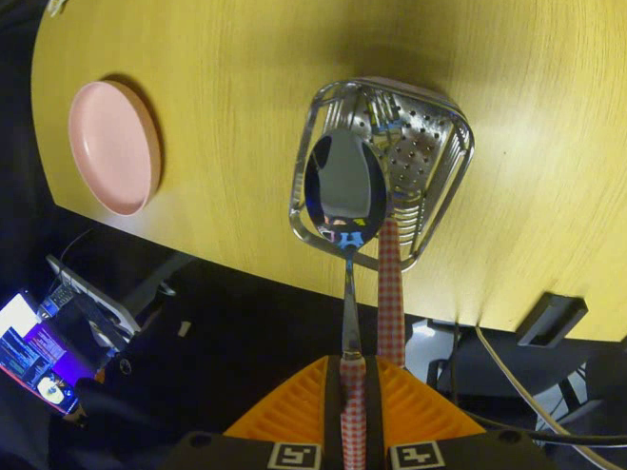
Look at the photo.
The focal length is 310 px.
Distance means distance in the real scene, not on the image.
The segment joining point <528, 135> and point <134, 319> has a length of 1.00 m.
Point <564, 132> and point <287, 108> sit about 0.21 m from each other.
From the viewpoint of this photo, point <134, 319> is 0.79 m away.
